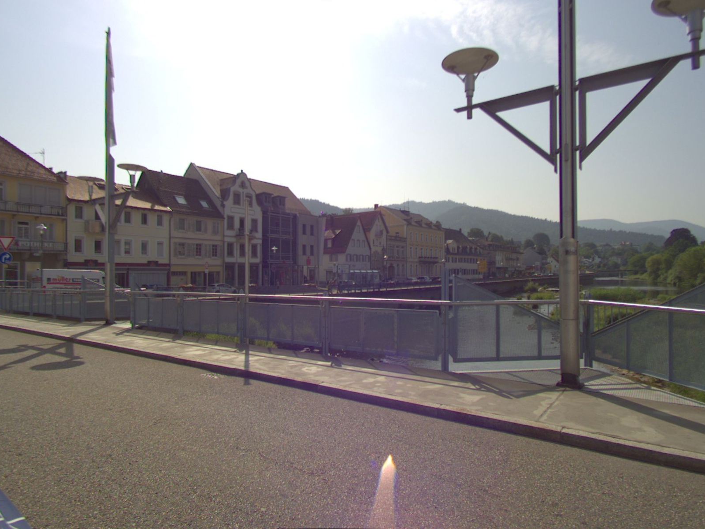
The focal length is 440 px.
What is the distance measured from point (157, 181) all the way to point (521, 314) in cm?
5340

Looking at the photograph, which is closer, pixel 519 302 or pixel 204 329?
pixel 519 302

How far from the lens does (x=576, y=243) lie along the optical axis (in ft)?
18.3

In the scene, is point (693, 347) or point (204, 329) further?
point (204, 329)

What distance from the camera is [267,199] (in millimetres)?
64641

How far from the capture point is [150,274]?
46853mm

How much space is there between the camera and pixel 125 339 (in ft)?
31.6

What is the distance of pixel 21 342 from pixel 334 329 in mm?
7969

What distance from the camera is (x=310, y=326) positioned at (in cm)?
797

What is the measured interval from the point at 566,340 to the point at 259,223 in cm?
5805

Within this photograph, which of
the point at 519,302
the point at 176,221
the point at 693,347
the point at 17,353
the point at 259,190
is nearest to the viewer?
the point at 693,347

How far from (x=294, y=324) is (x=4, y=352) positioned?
613 centimetres

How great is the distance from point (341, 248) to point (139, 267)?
4002cm

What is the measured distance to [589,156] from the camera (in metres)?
5.60

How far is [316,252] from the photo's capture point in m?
72.3

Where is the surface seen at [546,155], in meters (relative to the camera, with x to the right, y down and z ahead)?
(2.51, -1.37, 5.84)

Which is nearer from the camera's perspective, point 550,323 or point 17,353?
point 550,323

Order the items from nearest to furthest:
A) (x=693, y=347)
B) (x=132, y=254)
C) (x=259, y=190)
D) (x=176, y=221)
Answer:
(x=693, y=347)
(x=132, y=254)
(x=176, y=221)
(x=259, y=190)

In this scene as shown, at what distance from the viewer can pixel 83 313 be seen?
44.3 ft

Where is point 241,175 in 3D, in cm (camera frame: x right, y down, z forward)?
(-1498, -1161, 5849)

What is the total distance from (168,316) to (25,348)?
2.99m

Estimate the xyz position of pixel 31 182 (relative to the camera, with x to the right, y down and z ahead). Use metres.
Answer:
(-28.42, -7.07, 37.35)

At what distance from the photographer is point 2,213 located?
3477cm
